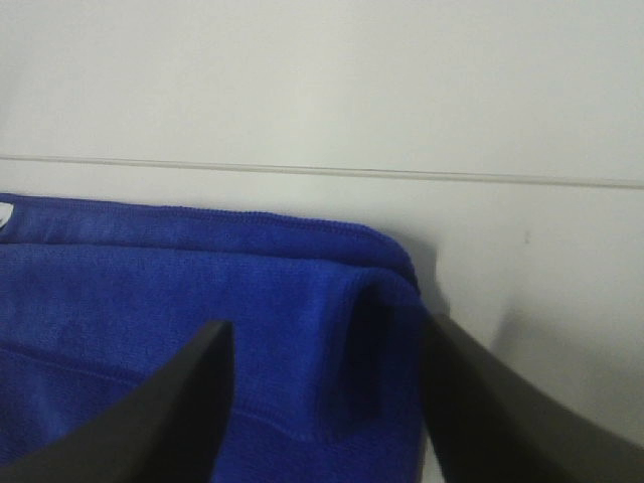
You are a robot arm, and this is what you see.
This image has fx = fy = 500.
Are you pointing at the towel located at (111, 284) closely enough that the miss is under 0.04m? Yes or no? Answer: no
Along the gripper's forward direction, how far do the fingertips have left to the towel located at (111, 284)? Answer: 8.4cm
